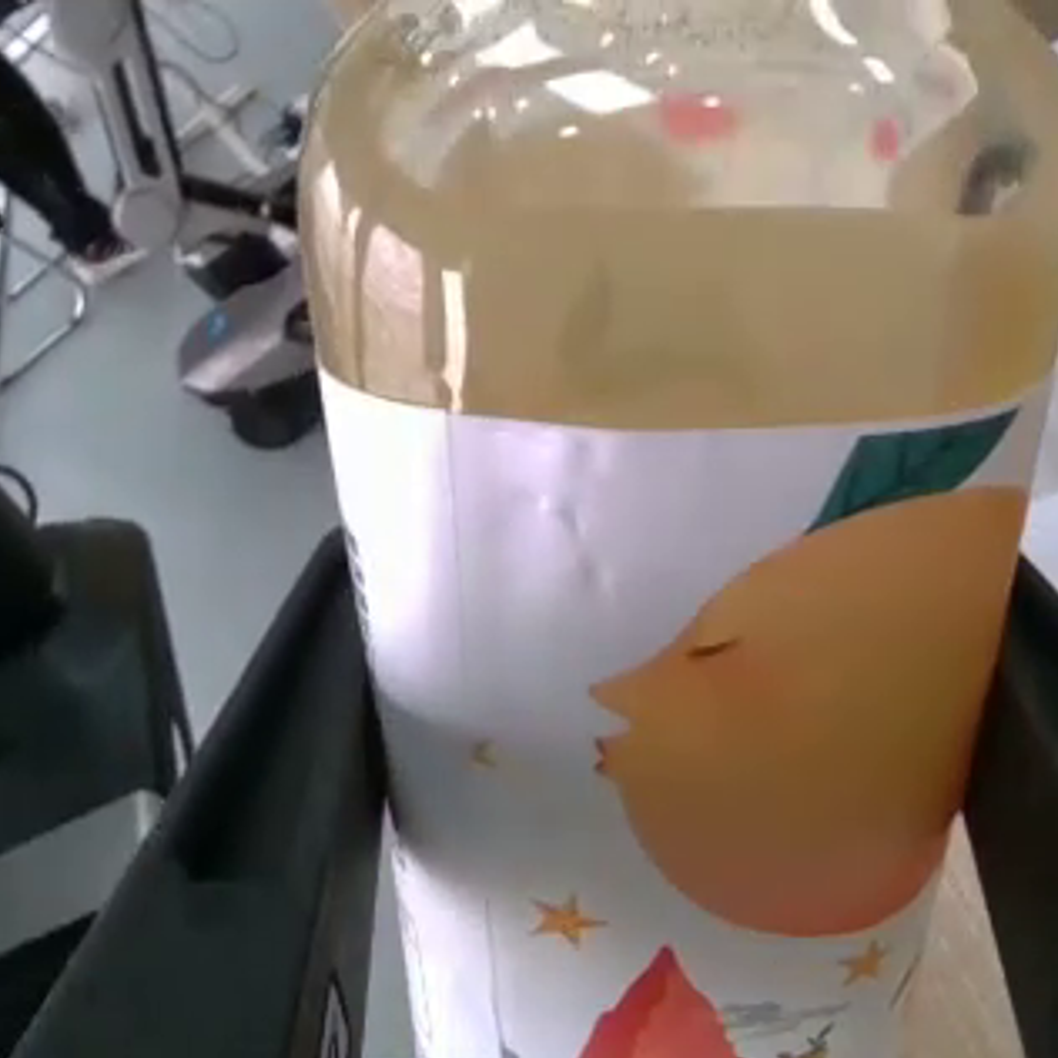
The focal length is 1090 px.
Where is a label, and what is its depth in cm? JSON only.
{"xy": [684, 614], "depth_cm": 7.7}
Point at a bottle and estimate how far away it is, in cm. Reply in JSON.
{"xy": [691, 219], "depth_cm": 6.7}
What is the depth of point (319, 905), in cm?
7.7
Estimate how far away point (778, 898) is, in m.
0.09
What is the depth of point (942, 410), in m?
0.07
